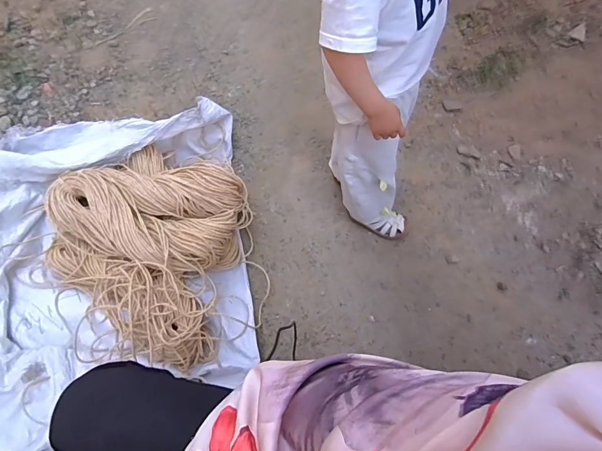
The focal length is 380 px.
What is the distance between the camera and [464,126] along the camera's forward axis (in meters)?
1.18

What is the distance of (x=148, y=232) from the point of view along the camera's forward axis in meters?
0.91

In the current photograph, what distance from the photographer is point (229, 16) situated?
4.744ft

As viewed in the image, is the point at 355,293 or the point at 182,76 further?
the point at 182,76

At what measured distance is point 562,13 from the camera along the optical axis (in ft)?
4.16

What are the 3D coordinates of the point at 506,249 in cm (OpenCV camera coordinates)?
(54.6, 6.4, 101.4)

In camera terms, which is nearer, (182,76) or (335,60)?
(335,60)

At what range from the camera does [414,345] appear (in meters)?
0.90

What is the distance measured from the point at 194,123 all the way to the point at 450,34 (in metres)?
0.94

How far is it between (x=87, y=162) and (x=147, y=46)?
60.7 cm

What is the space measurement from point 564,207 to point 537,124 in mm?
281

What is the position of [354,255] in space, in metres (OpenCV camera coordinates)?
(0.144, 0.082, 1.025)

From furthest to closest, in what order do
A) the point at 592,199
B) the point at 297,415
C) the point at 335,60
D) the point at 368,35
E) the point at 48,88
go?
the point at 48,88 > the point at 592,199 > the point at 335,60 > the point at 368,35 > the point at 297,415

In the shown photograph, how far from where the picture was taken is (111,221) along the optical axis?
909 mm

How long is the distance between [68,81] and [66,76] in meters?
0.02

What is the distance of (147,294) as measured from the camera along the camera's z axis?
86.1 cm

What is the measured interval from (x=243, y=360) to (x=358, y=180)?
486 mm

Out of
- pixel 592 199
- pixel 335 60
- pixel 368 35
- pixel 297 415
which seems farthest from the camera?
pixel 592 199

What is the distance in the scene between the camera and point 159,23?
141.7cm

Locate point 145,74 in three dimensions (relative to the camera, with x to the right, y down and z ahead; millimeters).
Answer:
(-542, -523, 1307)

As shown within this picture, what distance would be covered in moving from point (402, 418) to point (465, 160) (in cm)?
105.8

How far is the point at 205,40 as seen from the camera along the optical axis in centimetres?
139.9

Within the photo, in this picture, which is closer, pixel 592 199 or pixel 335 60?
pixel 335 60
